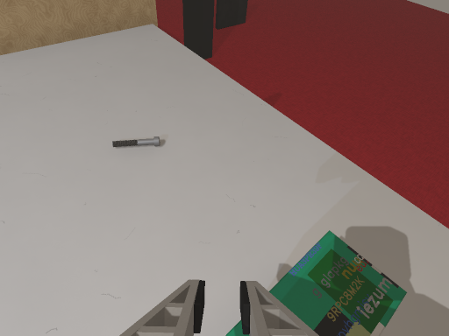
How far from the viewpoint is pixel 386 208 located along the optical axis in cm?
31.7

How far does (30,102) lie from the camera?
40.1 centimetres

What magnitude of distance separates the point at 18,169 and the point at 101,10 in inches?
14.64

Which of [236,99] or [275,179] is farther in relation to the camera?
[236,99]

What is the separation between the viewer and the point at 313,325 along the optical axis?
5.87 inches

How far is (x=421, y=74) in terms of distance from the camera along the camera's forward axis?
234.2cm

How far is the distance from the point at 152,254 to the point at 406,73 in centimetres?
274.2

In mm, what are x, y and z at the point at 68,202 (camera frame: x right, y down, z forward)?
(-160, 36, 293)

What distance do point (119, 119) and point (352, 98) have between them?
1988 mm

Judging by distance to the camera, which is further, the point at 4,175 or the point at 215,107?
the point at 215,107

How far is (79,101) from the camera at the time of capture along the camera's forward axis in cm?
41.0

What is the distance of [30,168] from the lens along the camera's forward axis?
1.051 ft

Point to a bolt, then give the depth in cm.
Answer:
(136,142), 34.8 cm

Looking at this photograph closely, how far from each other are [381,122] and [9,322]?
2.055 metres

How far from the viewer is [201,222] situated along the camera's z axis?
11.37 inches

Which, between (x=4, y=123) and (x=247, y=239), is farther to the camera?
(x=4, y=123)

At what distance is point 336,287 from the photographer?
0.538 feet

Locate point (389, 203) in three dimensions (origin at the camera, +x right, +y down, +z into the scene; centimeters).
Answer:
(18.7, 4.0, 32.2)
